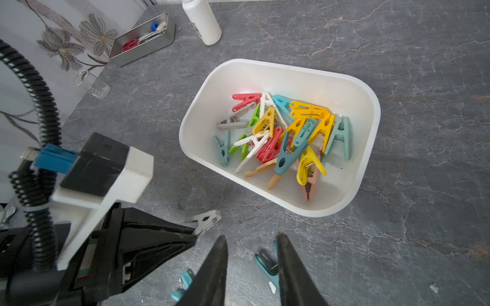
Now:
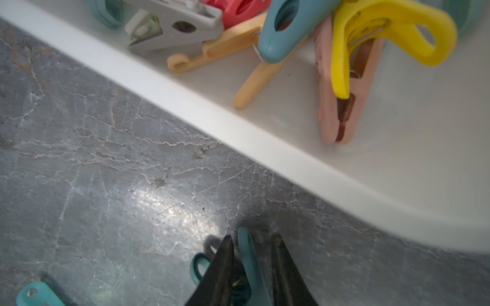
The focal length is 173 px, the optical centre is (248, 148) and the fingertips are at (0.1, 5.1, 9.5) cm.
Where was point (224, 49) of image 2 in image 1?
[263, 169]
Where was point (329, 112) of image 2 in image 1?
[303, 189]
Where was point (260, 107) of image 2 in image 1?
[278, 188]
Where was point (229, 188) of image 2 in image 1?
[269, 224]
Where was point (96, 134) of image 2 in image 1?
[216, 202]
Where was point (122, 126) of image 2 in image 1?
[226, 198]
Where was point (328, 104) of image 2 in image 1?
[302, 187]
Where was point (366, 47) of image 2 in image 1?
[312, 167]
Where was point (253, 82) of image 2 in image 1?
[273, 180]
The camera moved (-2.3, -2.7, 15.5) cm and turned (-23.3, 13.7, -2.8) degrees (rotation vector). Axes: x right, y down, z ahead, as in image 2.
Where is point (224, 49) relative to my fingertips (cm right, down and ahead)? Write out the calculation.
Match in image 1: (263, 169)
Lens distortion: small, but non-square pixels can throw off triangulation
Depth ≈ 8.9 cm
Right of the camera ≈ -1.2 cm
Down from the camera ≈ -4.7 cm
Offset = (right, down, depth) - fingertips = (-1.2, -4.7, 8.9) - (0.1, 5.1, 9.5) = (-1.3, -9.8, -0.6) cm
If I closed now, would that point be between the fingertips? no
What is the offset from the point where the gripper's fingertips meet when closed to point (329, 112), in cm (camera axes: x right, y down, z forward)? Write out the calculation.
Match in image 1: (303, 189)
Lens distortion: small
Without the rotation = (303, 189) rotated by (23.3, -13.7, 2.8) degrees = (259, 119)
Shift in x = 259 - 329 = -70 px
Pixels from centre = 259 - 248 = 11 px
Depth = (focal length × move right - pixels from centre × move ahead) / shift = (173 × (-2.3) - 11 × 15.5) / (-70) = (-397.9 - 170.5) / (-70) = -568.4 / (-70) = 8.1 cm
Right of the camera = (x - centre x) × depth / focal length = (329 - 248) × 8.1 / 173 = 3.8 cm
Down from the camera = (y - centre y) × depth / focal length = (112 - 148) × 8.1 / 173 = -1.7 cm
Offset = (right, down, depth) - fingertips = (3.8, -1.7, 8.1) - (0.1, 5.1, 9.5) = (3.7, -6.8, -1.4) cm
If I closed now, would that point be between the fingertips? no
